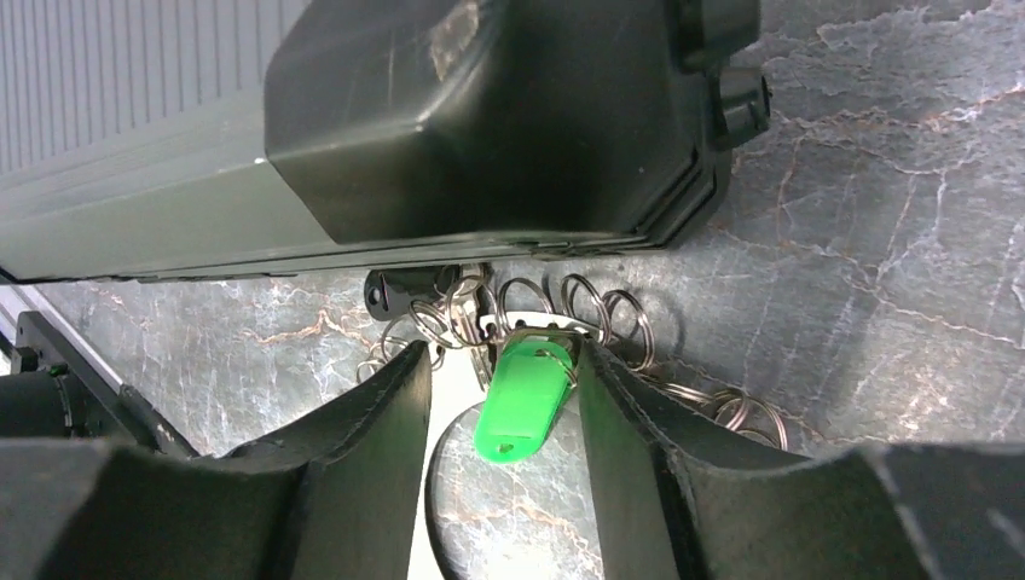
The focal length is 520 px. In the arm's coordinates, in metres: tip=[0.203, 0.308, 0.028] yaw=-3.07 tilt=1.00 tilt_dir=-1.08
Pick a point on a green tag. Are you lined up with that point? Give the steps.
Green tag: at (528, 392)
Spot straight below the gripper: (508, 349)
Error right in the picture ≈ 0.007 m
Error up in the picture ≈ -0.012 m
Picture right, in the arm's axes = (cos(yaw), sin(yaw)) = (cos(-3.07), sin(-3.07)) = (-0.997, -0.072)
Picture up, in the arm's axes = (-sin(yaw), cos(yaw)) = (0.072, -0.997)
Move = error right × picture right + error up × picture up = 0.007 × (-0.997, -0.072) + (-0.012) × (0.072, -0.997) = (-0.008, 0.011) m
Goal = tip + move = (0.203, 0.308) + (-0.008, 0.011) = (0.195, 0.319) m
Length of the move = √((-0.008)² + 0.011²) = 0.014 m
Lined up (within 0.02 m)? 0.014 < 0.02, so yes
